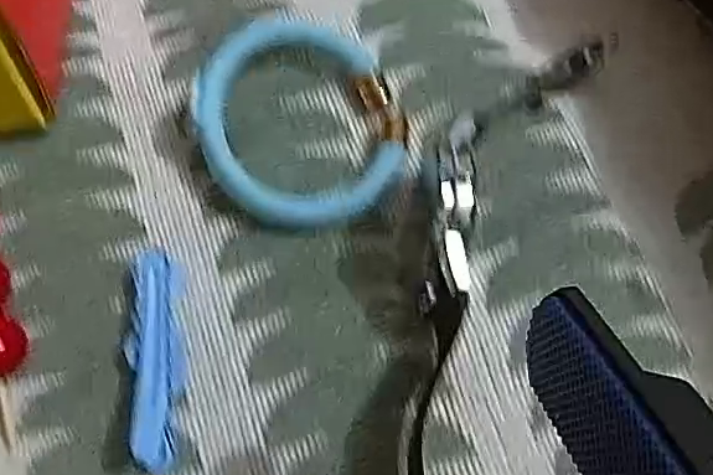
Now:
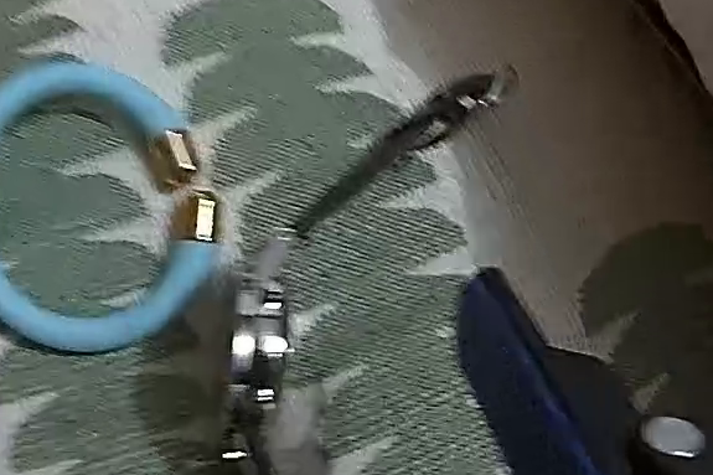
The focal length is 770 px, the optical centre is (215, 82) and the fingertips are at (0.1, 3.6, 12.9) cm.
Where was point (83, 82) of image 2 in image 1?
[303, 33]
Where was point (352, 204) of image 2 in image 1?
[502, 130]
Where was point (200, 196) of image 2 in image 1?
[391, 119]
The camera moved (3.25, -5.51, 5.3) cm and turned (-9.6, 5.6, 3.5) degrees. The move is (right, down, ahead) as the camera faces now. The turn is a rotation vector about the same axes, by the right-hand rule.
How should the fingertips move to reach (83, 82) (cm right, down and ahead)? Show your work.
In image 1: (303, 33)
Lens distortion: small
Without the rotation = (303, 33) rotated by (9.6, -5.6, -3.5) degrees = (221, -102)
Parallax in y = -102 − 82 = -184 px
Pixels from centre = -102 − 82 = -184 px
Depth = (focal length × move down − pixels from centre × move ahead) ÷ parallax = (770 × (-5.51) − (-184) × 5.3) ÷ (-184) = (-4242.7 − (-975.2)) ÷ (-184) = -3267.5 ÷ (-184) = 17.8 cm
Right of the camera = (x − centre x) × depth ÷ focal length = (83 − 215) × 17.8 ÷ 770 = -3.1 cm
Down from the camera = (y − centre y) × depth ÷ focal length = (82 − 82) × 17.8 ÷ 770 = 0.0 cm
From the fingertips = (right, down, depth) − fingertips = (-3.1, 0.0, 17.8) − (0.1, 3.6, 12.9) = (-3.2, -3.6, 4.9) cm
Would closing now pinch that exact spot? no
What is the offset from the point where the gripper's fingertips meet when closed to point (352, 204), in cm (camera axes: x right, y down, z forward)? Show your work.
In image 1: (502, 130)
Lens distortion: large, but it has little effect on this depth
Without the rotation = (502, 130) rotated by (9.6, -5.6, -3.5) degrees = (419, -14)
Parallax in y = -14 − 204 = -218 px
Pixels from centre = -14 − 82 = -96 px
Depth = (focal length × move down − pixels from centre × move ahead) ÷ parallax = (770 × (-5.51) − (-96) × 5.3) ÷ (-218) = (-4242.7 − (-508.8)) ÷ (-218) = -3733.9 ÷ (-218) = 17.1 cm
Right of the camera = (x − centre x) × depth ÷ focal length = (352 − 215) × 17.1 ÷ 770 = 3.0 cm
Down from the camera = (y − centre y) × depth ÷ focal length = (204 − 82) × 17.1 ÷ 770 = 2.7 cm
From the fingertips = (right, down, depth) − fingertips = (3.0, 2.7, 17.1) − (0.1, 3.6, 12.9) = (2.9, -0.9, 4.2) cm
Would closing now pinch that exact spot? no
